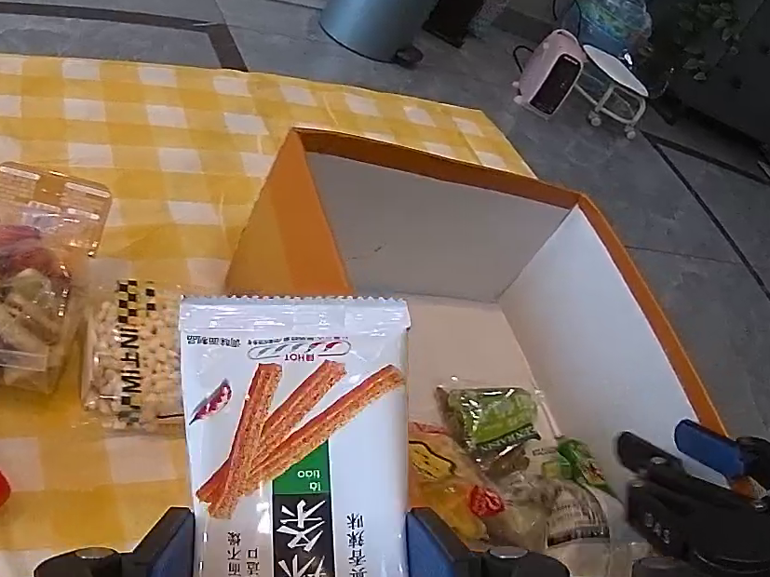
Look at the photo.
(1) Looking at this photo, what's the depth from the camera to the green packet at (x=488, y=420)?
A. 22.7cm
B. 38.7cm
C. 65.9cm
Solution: B
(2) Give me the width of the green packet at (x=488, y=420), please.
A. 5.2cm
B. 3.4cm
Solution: A
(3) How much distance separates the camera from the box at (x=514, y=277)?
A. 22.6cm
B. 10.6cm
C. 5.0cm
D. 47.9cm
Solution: D
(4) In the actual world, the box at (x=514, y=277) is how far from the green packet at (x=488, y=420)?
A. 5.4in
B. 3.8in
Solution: A
